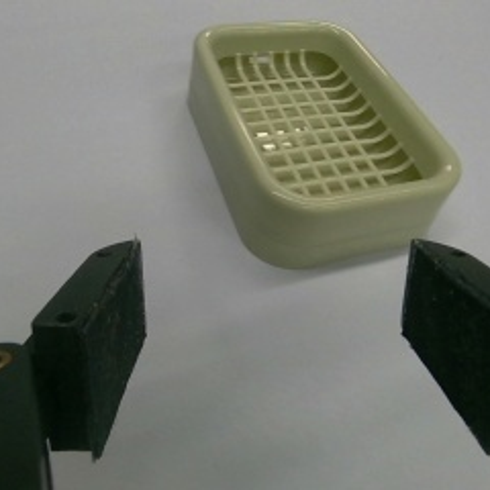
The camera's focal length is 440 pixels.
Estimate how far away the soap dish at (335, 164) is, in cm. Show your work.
Physical span ≈ 8.9 cm
Opposite edges: (214, 173), (406, 98)
Span in pixels = sqrt((406 - 214)^2 + (173 - 98)^2) = 206 px
Distance = focal length * physical span / span in pixels = 440 * 8.9 / 206 = 19.0 cm
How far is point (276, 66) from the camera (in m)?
0.23
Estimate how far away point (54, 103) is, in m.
0.22
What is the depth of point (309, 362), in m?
0.15
